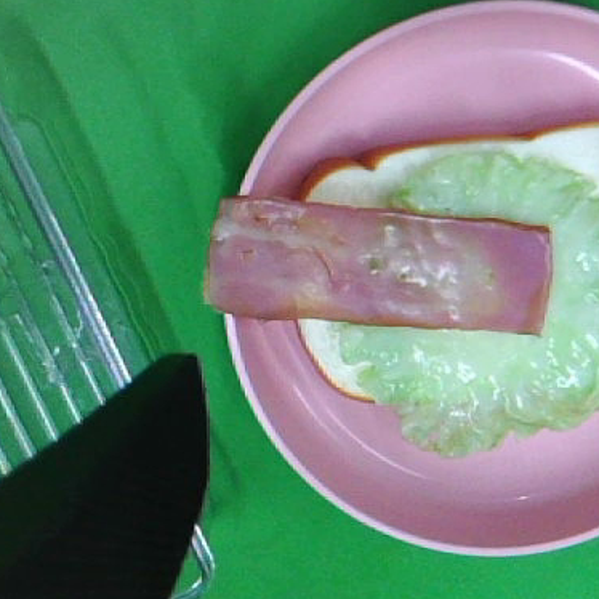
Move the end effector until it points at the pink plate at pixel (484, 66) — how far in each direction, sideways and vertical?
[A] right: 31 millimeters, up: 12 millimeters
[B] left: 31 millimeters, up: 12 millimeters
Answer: [A]
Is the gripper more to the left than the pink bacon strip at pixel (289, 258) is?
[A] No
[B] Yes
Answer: [A]
